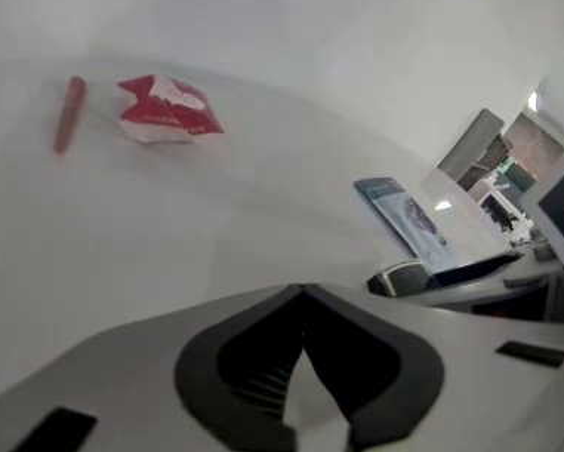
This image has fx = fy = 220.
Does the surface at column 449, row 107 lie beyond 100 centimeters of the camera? No
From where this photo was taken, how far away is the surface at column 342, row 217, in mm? 214
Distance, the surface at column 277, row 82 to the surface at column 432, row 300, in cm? 40.9
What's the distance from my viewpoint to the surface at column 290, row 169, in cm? 22.9
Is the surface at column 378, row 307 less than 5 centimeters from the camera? No
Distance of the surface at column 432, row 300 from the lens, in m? 0.110
